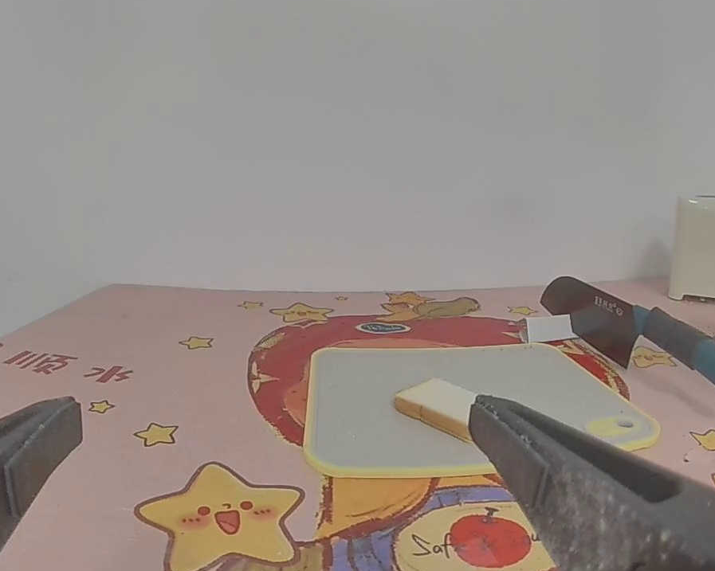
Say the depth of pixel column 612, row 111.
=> about 71.7 centimetres
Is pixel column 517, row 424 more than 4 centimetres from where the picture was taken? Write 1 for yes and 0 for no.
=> 1
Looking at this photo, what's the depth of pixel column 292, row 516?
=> about 21.7 centimetres
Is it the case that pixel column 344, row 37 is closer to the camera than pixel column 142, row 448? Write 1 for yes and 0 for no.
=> 0
